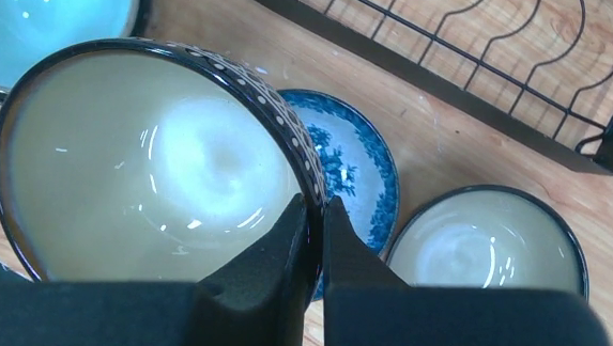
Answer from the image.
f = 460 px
Q: Quick one: depth of the spot at 96,171?
A: About 176 millimeters
Q: Quick one: depth of the spot at 18,119?
A: About 150 millimeters
Q: Quick one: depth of the spot at 545,122?
A: About 321 millimeters
Q: Quick one: depth of the spot at 126,174?
A: About 181 millimeters
